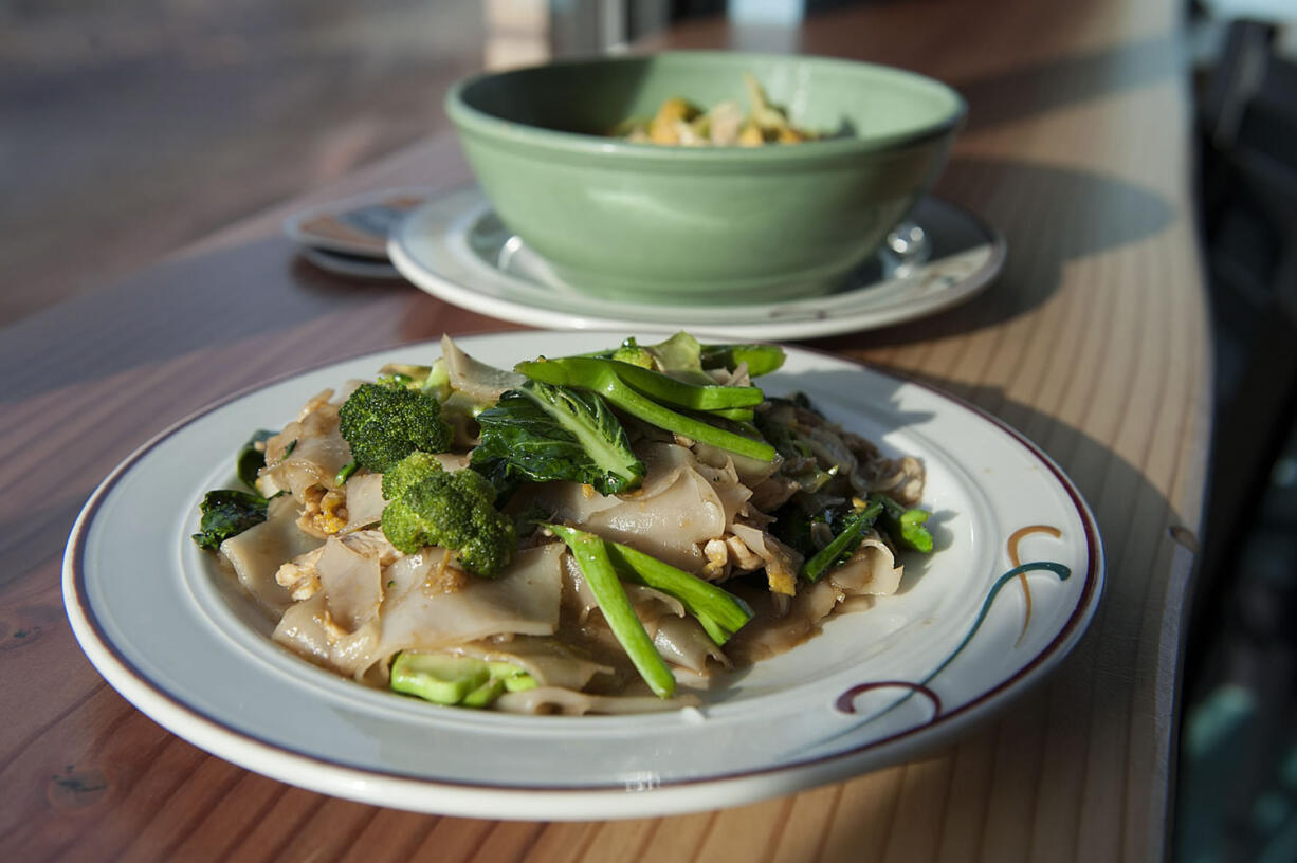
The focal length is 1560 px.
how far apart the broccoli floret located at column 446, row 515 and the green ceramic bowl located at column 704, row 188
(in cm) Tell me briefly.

I'd say 21.8 cm.

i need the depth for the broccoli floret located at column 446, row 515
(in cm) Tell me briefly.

37.8 cm from the camera.

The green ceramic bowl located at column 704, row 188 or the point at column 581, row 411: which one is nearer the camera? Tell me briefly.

The point at column 581, row 411.

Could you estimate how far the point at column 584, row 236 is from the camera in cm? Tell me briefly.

The depth is 58.7 cm.

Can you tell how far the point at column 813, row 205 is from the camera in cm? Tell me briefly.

Somewhere near 56.4 cm.

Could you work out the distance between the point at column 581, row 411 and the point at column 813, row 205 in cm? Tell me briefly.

approx 18.4 cm

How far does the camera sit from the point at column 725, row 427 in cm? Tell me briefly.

The depth is 43.6 cm.

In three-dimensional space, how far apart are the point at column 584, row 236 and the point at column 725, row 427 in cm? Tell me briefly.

Close to 17.3 cm.

